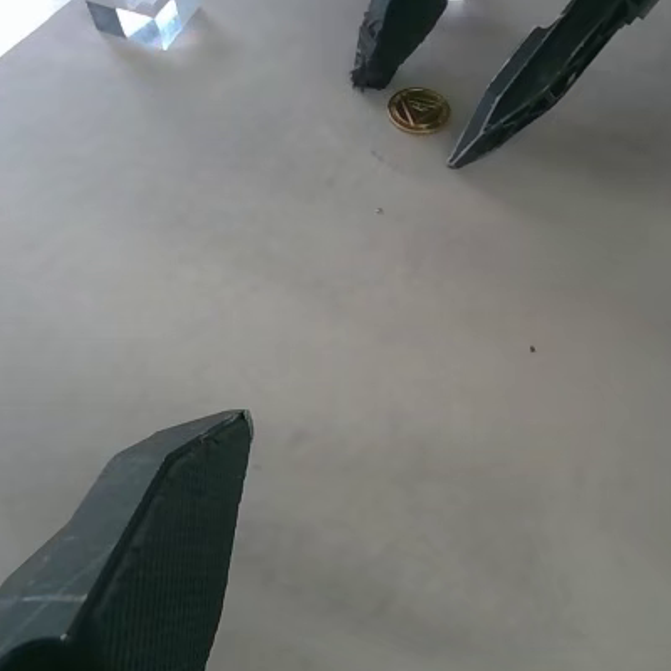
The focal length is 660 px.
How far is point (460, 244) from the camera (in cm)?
20.6
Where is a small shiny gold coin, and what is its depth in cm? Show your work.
Location: (420, 111)
Opposite edges: (388, 110), (450, 110)
Span in pixels = 450 − 388 = 62 px
Real span ≈ 2.2 cm
Depth = focal length × real span / span in pixels = 660 × 2.2 / 62 = 23.4 cm
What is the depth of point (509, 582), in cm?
15.7
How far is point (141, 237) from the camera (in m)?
0.196
